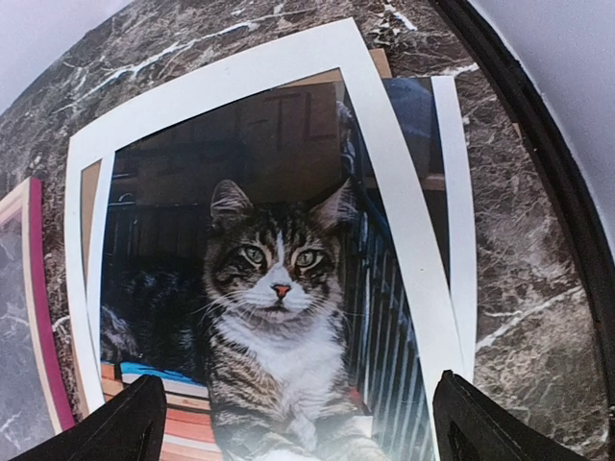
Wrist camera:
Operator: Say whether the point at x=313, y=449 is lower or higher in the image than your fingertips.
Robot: In the image, the point at x=313, y=449 appears lower than the fingertips.
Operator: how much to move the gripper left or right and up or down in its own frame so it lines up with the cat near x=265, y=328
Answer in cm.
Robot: Move the gripper 2.2 centimetres left and 5.6 centimetres down.
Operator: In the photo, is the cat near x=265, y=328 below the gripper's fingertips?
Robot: No.
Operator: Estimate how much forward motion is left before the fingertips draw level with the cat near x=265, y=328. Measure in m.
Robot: I'd say 0.094 metres.
